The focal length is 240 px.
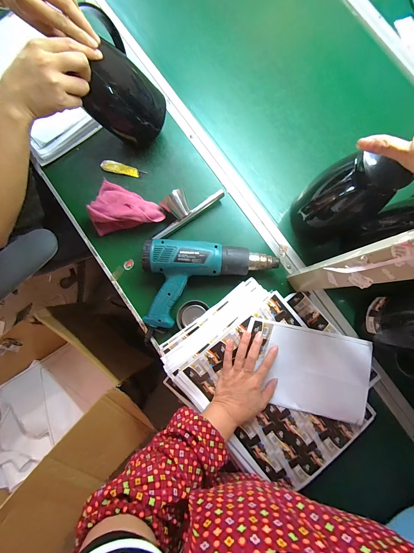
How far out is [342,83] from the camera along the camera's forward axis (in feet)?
1.927

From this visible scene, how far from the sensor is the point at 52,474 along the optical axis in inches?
24.84

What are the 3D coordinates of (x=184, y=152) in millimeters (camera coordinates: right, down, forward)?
(-53, -293, 562)

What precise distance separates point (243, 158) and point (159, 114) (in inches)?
8.25

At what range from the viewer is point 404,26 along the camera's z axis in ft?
1.985

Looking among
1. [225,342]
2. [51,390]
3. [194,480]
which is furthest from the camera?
[51,390]

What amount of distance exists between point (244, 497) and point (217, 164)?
58.9 centimetres

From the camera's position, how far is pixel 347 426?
477mm

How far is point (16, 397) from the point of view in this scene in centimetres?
91.3

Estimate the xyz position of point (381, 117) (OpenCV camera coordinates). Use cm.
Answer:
(41.4, -37.7, 56.1)

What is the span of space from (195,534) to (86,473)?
65.1cm

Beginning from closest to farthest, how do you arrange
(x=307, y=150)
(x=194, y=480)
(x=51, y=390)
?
(x=194, y=480) → (x=307, y=150) → (x=51, y=390)

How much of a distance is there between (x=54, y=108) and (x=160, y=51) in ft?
1.371

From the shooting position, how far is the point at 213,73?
0.597 metres

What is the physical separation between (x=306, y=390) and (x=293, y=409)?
45 millimetres

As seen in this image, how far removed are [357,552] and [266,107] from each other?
0.756m

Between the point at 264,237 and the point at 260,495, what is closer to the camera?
the point at 260,495

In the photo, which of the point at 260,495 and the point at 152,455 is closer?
the point at 260,495

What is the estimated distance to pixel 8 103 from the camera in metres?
0.335

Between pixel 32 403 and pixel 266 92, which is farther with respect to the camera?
pixel 32 403

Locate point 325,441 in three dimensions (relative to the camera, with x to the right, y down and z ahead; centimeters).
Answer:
(23.8, 32.9, 47.5)

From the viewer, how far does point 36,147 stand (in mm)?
547

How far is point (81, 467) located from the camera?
0.672m
